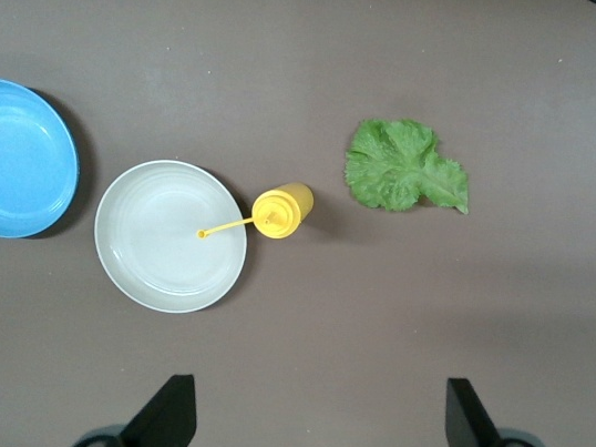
(1) In the wrist view, how should the gripper be shifted to sit in line with the green lettuce leaf?
Solution: 6.8 cm to the right, 9.5 cm up
(2) Please estimate how far the green lettuce leaf lies ahead of the gripper tips along its pointing axis.
Solution: 38.0 cm
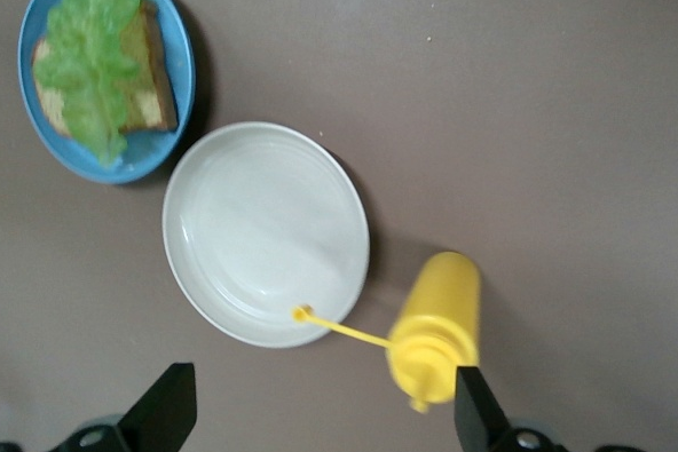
(3) In the wrist view, how should the gripper be shifted to sit in line with the lettuce?
Solution: 22.8 cm to the left, 16.3 cm up
(4) Please estimate how far the blue plate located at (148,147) lies ahead of the gripper tips along its pointing axis.
Solution: 26.7 cm
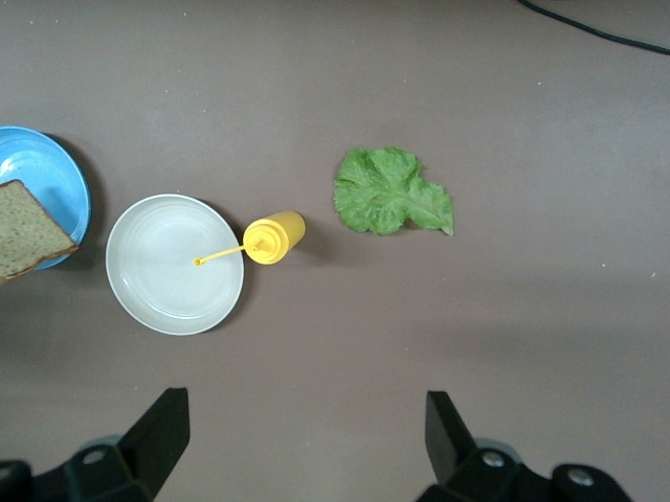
(5) In the wrist view, how should the gripper be shifted to sit in line with the leaf?
Solution: 7.0 cm to the right, 10.1 cm up
(6) Please estimate how far the leaf lies ahead of the gripper tips along its pointing axis.
Solution: 37.4 cm
